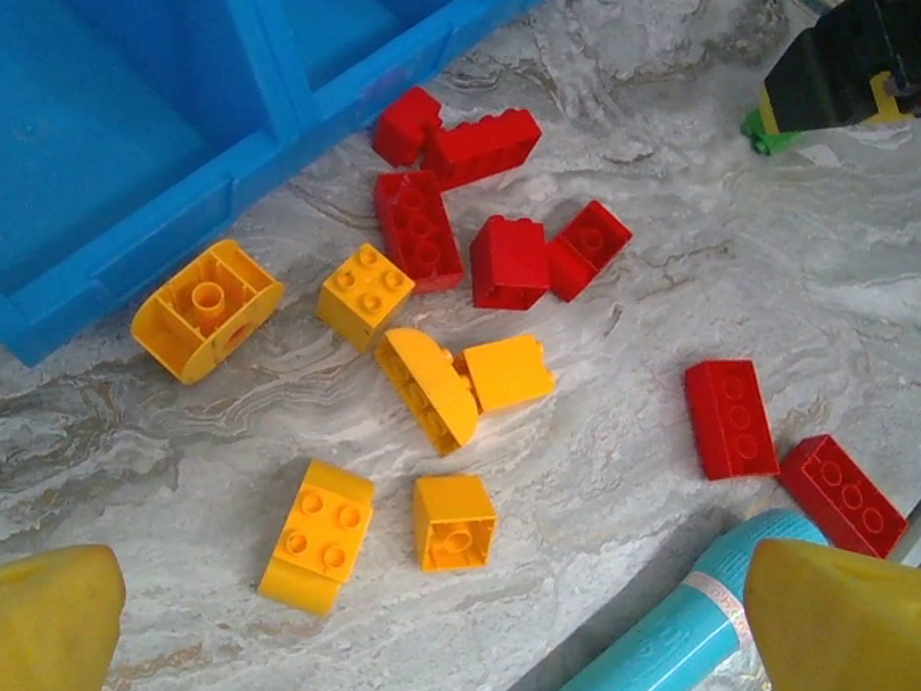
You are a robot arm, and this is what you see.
How far does the hand have to reach forward to get level with the blue bin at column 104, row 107?
1) 27.8 centimeters
2) 15.0 centimeters
Answer: 1
is the square yellow brick at column 361, row 295 more right than the gripper fingers
1) Yes
2) No
Answer: 2
Distance the end effector must still advance to draw even with the square yellow brick at column 361, row 295?
1) 11.7 centimeters
2) 20.1 centimeters
Answer: 2
What is the two-direction offset between the gripper axis and the blue bin?
1) 17.2 centimeters left, 4.3 centimeters up
2) 17.2 centimeters left, 4.3 centimeters down
3) 17.2 centimeters right, 4.3 centimeters up
4) 17.2 centimeters right, 4.3 centimeters down
Answer: 1
